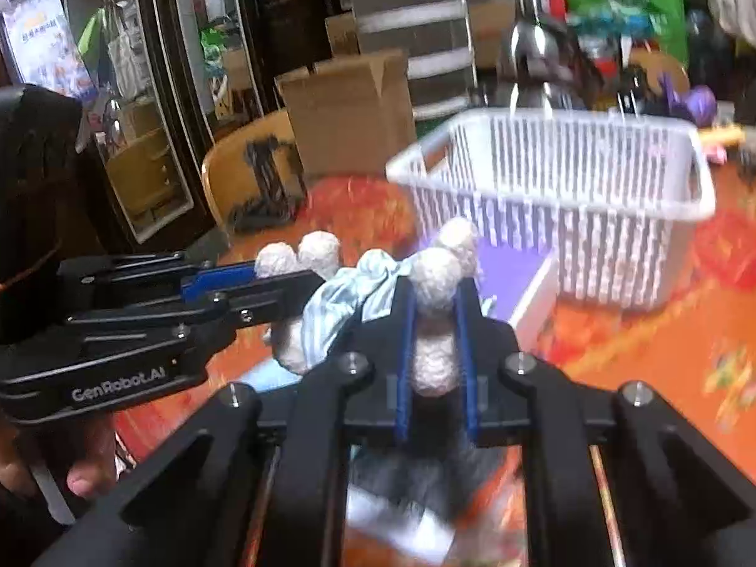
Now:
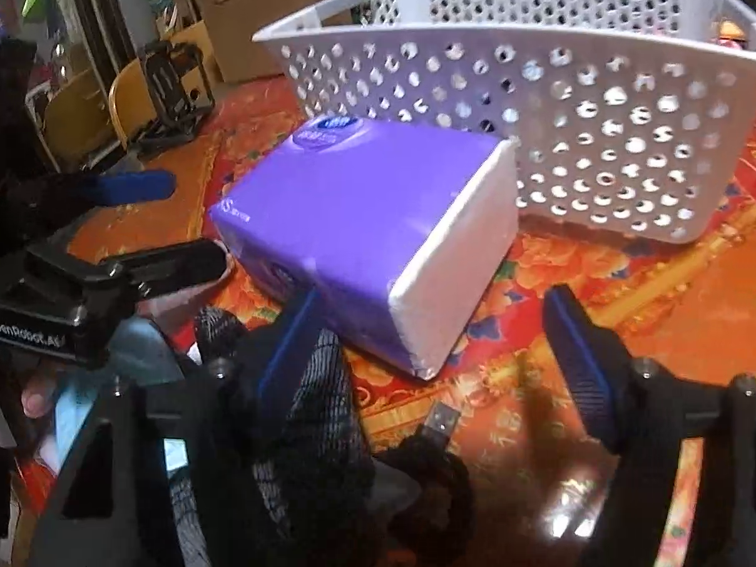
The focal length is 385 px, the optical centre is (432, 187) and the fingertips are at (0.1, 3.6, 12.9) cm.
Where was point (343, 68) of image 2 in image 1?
[454, 205]
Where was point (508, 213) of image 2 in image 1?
[551, 298]
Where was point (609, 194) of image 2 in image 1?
[608, 285]
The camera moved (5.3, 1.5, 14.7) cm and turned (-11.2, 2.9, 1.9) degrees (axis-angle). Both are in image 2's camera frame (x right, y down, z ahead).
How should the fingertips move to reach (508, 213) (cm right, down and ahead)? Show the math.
In image 1: (551, 298)
Lens distortion: too large to triangulate
Depth by eye ≈ 18.6 cm
Right of the camera = (x - centre x) × depth / focal length = (508 - 432) × 18.6 / 385 = 3.7 cm
Down from the camera = (y - centre y) × depth / focal length = (213 - 187) × 18.6 / 385 = 1.3 cm
Offset = (right, down, depth) - fingertips = (3.7, 1.3, 18.6) - (0.1, 3.6, 12.9) = (3.6, -2.3, 5.7) cm
Between the fingers? no
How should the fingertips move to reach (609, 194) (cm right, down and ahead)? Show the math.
In image 1: (608, 285)
Lens distortion: too large to triangulate
Depth by eye ≈ 18.0 cm
Right of the camera ≈ 9.0 cm
Down from the camera ≈ 0.4 cm
Offset = (right, down, depth) - fingertips = (9.0, 0.4, 18.0) - (0.1, 3.6, 12.9) = (8.9, -3.2, 5.1) cm
Between the fingers? no
